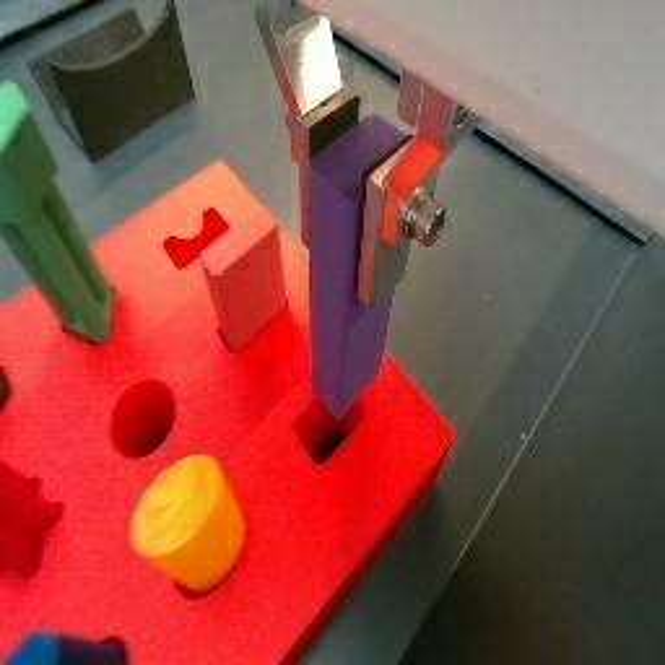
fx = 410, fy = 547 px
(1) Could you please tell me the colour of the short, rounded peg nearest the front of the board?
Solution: Yellow-orange
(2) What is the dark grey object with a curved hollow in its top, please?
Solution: It is a block with a U-shaped cut-out, resting on the grey surface.
(3) For this image, determine the depth of the upright purple bar near (349,274). Answer in a sentence.
Solution: I'd estimate 13.5 cm.
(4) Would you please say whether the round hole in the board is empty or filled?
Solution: Empty
(5) Which of the surface at (255,190) and the surface at (474,481) is the camera farther from? Tell me briefly.
Solution: Farther: the surface at (255,190)
